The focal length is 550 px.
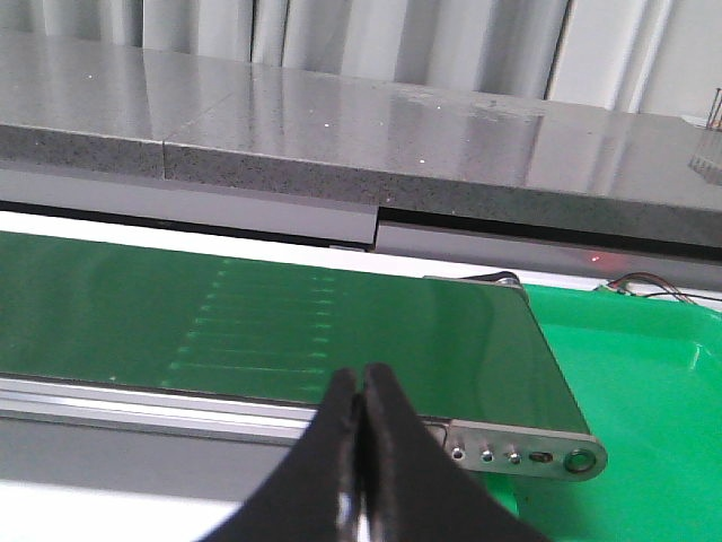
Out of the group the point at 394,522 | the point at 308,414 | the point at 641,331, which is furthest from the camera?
the point at 641,331

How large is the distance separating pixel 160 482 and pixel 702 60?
1212 millimetres

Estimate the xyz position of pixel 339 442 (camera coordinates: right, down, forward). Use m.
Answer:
(-0.003, 0.027, 0.083)

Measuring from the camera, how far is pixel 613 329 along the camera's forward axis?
507 millimetres

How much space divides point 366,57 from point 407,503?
1.110 m

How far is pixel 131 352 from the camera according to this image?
0.298m

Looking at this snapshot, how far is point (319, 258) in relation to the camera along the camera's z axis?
582 mm

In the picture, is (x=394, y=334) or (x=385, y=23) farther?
(x=385, y=23)

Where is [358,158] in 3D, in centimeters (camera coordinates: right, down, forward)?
(0.1, -10.6, 59.3)

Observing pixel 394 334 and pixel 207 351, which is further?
pixel 394 334

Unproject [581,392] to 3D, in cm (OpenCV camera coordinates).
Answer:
(17.3, 10.4, 43.1)

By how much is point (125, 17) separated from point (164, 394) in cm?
99.8

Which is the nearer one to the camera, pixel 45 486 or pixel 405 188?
pixel 45 486

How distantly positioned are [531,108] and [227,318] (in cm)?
82.5

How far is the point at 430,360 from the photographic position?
323mm

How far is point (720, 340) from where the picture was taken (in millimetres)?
486

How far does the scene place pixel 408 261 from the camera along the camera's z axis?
603mm

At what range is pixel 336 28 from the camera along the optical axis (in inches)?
42.95

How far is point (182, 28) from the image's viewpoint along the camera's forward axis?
3.537ft

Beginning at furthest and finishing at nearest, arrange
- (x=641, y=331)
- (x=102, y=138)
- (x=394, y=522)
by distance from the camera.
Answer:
1. (x=102, y=138)
2. (x=641, y=331)
3. (x=394, y=522)

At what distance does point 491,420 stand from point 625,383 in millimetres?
223

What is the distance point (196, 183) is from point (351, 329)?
30.9 centimetres

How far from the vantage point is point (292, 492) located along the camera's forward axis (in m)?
0.071
